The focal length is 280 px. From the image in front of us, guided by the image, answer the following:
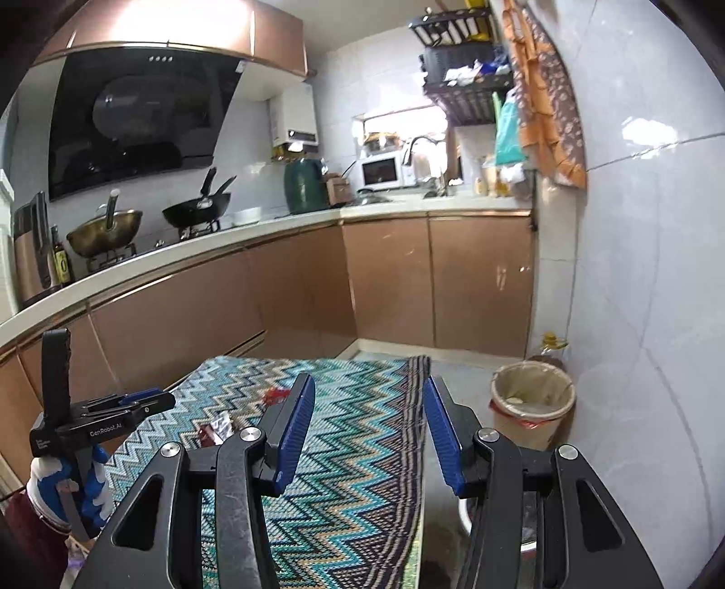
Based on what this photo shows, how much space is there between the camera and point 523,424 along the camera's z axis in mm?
608

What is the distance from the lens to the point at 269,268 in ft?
3.251

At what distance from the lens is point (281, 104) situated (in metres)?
1.389

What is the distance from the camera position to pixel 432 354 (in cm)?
140.4

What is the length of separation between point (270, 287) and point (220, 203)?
41.7 centimetres

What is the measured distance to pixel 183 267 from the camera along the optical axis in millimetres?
681

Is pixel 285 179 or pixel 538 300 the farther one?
pixel 285 179

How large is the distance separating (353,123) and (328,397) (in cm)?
189.6

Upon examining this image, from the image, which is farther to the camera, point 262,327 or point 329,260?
point 329,260

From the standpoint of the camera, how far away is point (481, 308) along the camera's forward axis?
1193 mm

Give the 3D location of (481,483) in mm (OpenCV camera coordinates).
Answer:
(32, 50, 63)

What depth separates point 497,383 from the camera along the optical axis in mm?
788

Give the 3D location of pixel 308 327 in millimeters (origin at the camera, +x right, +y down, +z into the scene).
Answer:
(-269, 87, 1219)

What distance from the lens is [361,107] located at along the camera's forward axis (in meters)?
1.614

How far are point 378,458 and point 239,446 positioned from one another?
1.149 ft

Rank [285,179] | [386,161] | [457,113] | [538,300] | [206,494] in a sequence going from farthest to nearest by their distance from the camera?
[386,161] > [285,179] > [457,113] > [538,300] > [206,494]

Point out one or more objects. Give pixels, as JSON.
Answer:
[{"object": "lined bin", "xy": [533, 401]}]

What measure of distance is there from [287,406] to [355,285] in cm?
139.0
